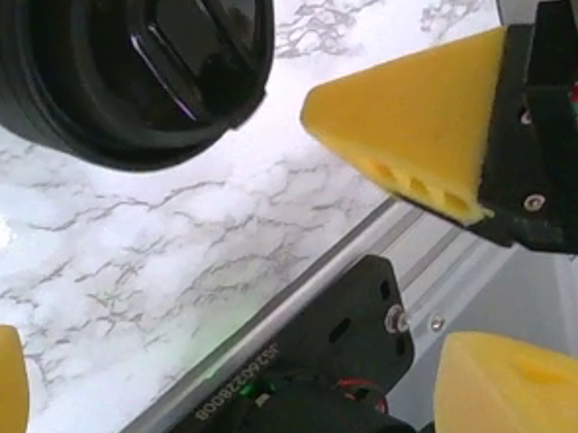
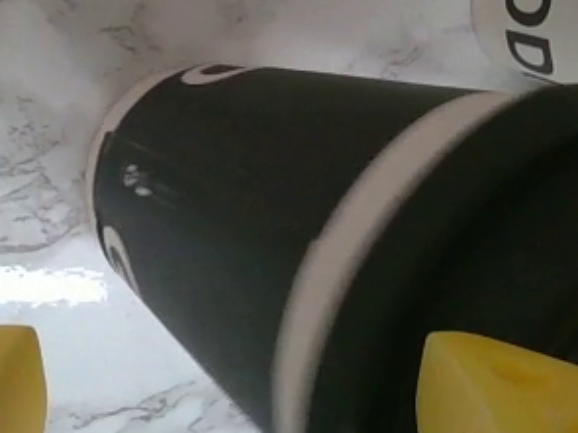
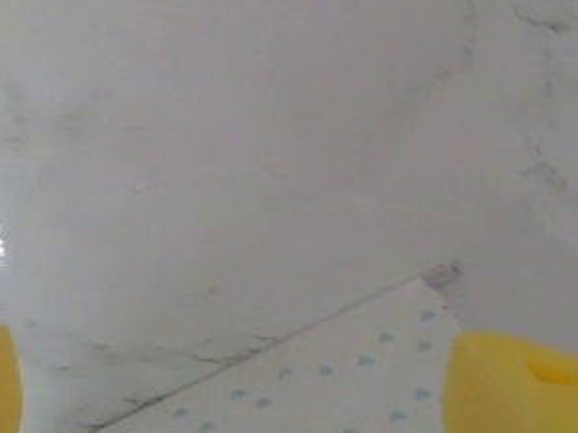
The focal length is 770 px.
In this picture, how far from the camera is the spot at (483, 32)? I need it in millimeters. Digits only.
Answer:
175
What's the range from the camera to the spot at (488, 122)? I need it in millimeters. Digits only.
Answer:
189
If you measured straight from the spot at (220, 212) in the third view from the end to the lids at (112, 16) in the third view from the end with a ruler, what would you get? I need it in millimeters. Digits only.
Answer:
131
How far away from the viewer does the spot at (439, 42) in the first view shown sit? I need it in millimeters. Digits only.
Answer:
397
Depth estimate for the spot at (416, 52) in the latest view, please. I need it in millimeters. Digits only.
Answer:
171
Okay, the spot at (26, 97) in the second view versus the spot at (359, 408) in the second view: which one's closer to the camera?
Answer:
spot at (359, 408) in the second view
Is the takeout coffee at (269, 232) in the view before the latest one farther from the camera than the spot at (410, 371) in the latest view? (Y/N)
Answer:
N
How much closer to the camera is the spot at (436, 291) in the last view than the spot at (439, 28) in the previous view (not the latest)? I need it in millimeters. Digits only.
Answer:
54
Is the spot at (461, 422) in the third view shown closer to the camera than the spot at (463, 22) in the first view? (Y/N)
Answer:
Y
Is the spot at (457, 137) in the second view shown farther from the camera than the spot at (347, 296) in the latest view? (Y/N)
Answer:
N
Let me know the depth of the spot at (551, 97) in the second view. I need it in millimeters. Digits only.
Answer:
121
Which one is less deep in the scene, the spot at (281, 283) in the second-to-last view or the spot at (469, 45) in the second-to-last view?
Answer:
spot at (281, 283) in the second-to-last view
